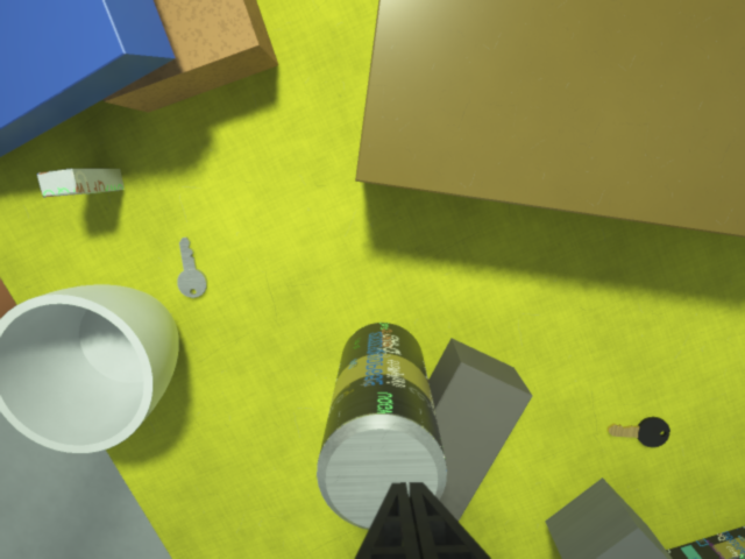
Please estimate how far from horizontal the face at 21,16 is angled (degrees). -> 22 degrees
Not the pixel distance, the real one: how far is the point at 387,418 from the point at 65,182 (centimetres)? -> 20.5 centimetres
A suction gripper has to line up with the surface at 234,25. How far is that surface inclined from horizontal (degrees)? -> 0 degrees
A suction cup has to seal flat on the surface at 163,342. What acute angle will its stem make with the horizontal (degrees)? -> 6 degrees
